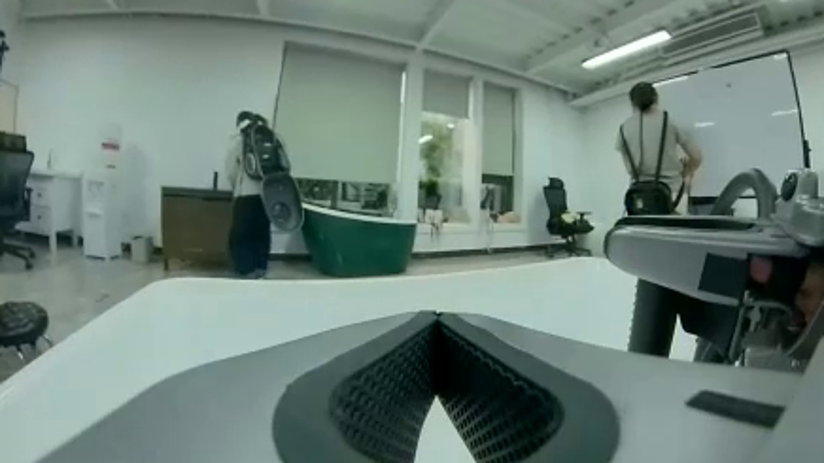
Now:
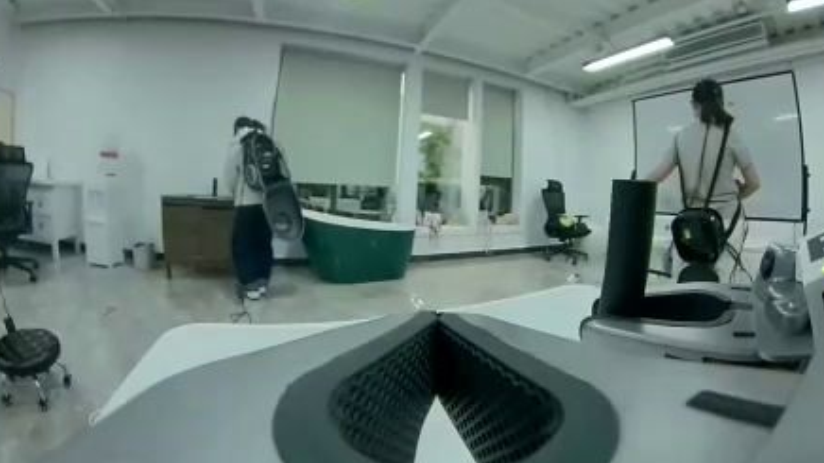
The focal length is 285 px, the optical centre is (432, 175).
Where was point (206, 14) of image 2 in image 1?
[211, 10]
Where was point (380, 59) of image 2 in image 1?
[382, 57]
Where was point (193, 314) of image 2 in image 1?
hidden
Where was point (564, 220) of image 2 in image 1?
[566, 216]
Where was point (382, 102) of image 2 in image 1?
[383, 101]
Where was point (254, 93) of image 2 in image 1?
[256, 90]
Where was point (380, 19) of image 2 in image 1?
[382, 17]
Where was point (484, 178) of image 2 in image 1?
[486, 176]
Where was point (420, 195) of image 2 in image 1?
[421, 196]
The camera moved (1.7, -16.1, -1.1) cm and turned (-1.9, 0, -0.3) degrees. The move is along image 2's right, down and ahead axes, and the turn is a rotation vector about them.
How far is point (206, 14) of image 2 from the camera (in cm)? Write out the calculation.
Same point in image 1: (211, 10)
Lens distortion: too large to triangulate
Depth ≈ 240.3 cm
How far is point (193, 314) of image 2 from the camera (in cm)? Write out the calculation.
Same point in image 1: hidden, so can't triangulate
Depth ≈ 151.1 cm
